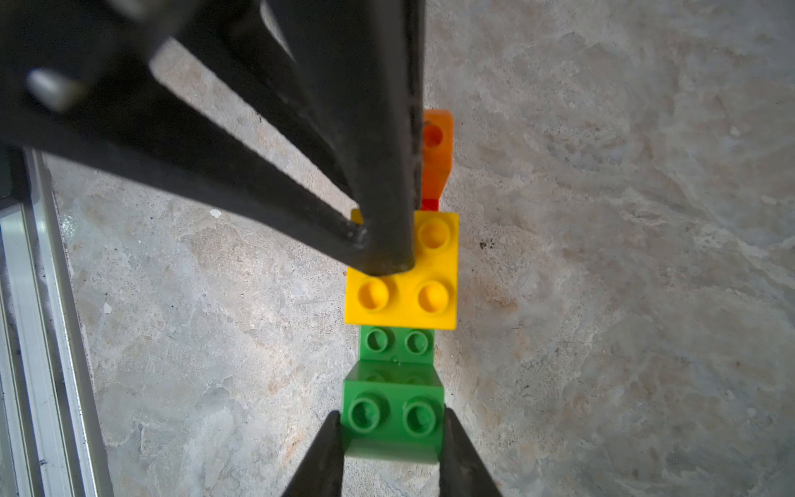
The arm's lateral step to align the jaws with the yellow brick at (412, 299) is 0.8 cm to the right.
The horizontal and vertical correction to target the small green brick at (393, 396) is 0.2 cm to the right and 1.6 cm up.
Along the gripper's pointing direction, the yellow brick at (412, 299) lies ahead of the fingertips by 1.1 cm.
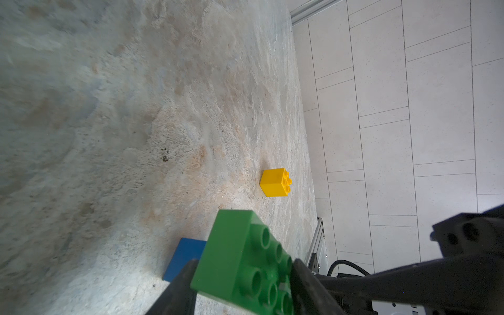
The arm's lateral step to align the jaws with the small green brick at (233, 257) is 0.4 cm to the left.
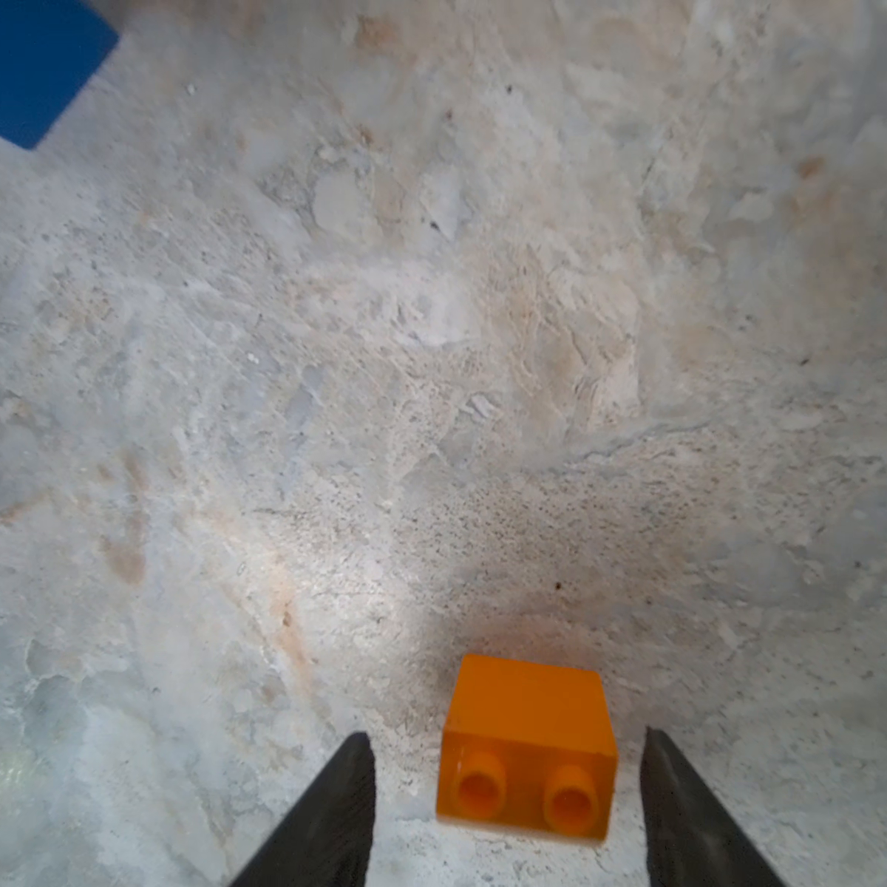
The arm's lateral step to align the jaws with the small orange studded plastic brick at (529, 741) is 0.5 cm to the right.
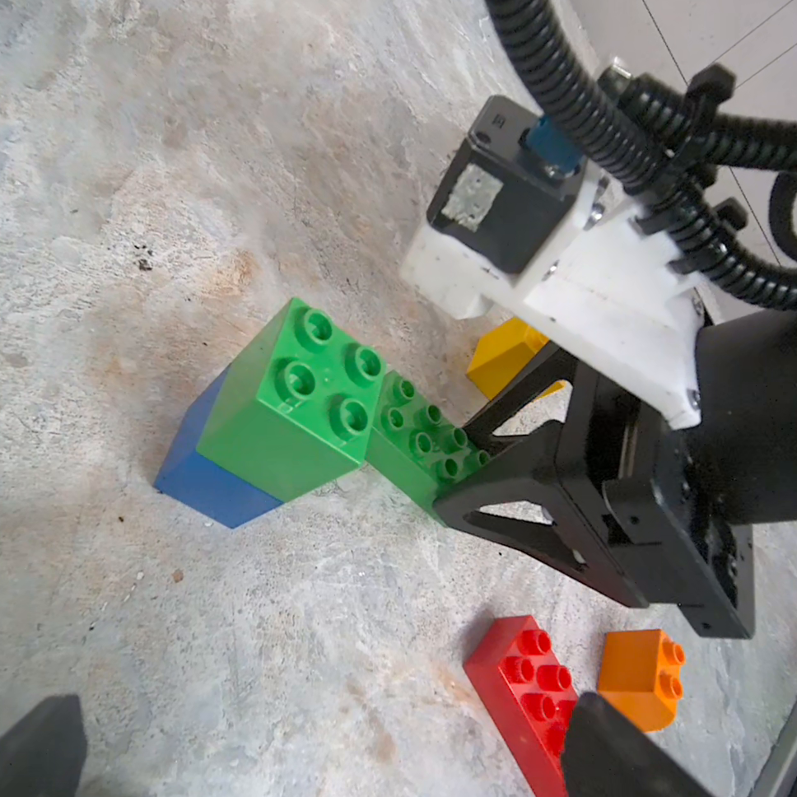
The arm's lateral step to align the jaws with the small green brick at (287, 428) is 0.8 cm to the left.
